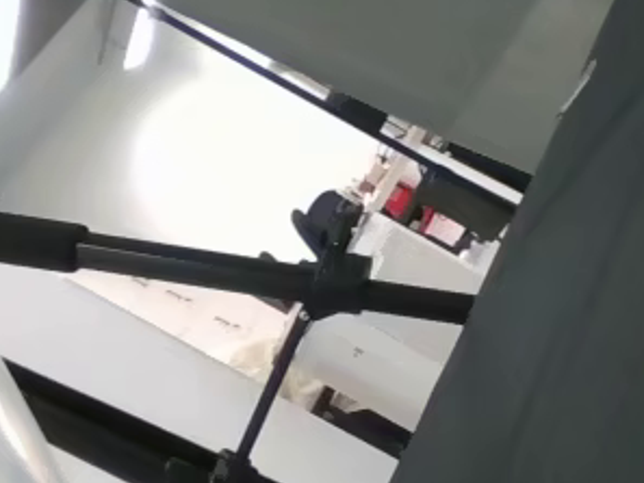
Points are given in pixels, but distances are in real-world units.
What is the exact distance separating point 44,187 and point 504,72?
3.81 meters

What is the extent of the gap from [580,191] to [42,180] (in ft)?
16.41

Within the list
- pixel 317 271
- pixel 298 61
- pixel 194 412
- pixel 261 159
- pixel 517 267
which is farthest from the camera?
pixel 261 159

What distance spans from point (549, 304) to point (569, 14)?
1293 millimetres

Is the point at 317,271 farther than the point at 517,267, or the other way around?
the point at 317,271

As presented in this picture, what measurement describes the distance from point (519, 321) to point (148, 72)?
16.000 ft

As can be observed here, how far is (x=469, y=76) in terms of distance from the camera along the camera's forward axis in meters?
1.90

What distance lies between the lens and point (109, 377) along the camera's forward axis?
2283 mm

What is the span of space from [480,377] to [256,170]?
4671 mm

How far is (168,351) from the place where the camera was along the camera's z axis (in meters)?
2.40

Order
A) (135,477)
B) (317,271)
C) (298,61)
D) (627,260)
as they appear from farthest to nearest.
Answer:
(298,61) > (135,477) > (317,271) > (627,260)

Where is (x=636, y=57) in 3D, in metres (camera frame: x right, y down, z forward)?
(0.153, -0.090, 0.632)

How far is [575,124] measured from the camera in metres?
0.71

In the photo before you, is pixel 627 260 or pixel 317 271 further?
pixel 317 271

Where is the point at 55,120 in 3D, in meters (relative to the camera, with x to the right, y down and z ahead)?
(-1.058, -0.489, 5.399)

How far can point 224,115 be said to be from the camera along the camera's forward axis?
525.2 cm

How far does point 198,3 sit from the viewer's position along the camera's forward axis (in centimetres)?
205.6

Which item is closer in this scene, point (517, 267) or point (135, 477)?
point (517, 267)

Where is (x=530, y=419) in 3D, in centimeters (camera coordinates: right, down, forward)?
(6.9, 5.9, 43.7)

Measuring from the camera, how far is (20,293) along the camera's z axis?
95.04 inches

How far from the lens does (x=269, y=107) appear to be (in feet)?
17.09

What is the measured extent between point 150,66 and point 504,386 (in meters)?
4.92

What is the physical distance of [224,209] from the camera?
17.183ft
